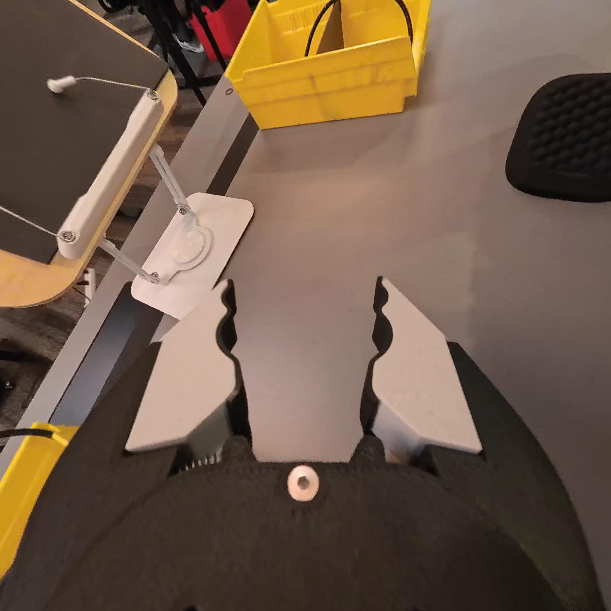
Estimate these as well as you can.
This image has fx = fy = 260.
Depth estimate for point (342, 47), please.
48.4 cm, roughly.
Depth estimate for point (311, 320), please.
33.2 cm, roughly.
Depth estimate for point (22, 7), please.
26.4 cm, roughly.
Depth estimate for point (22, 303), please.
23.2 cm, roughly.
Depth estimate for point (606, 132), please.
28.7 cm, roughly.
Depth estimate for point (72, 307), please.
155.9 cm, roughly.
